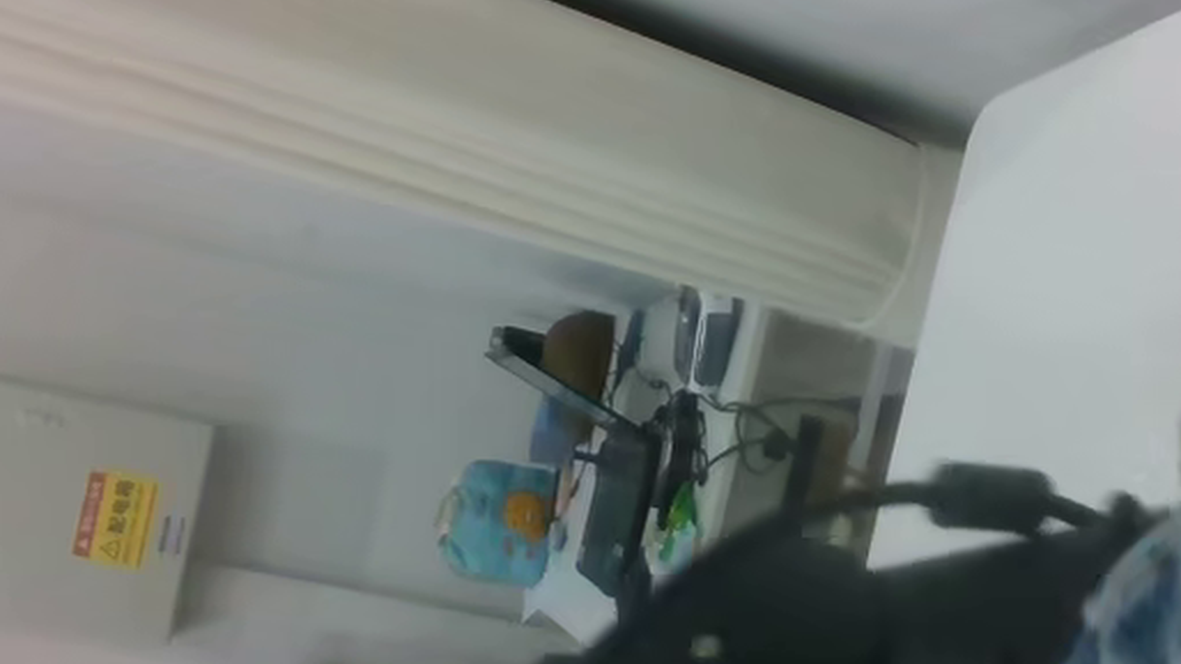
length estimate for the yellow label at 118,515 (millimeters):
181
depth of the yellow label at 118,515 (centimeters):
272.0
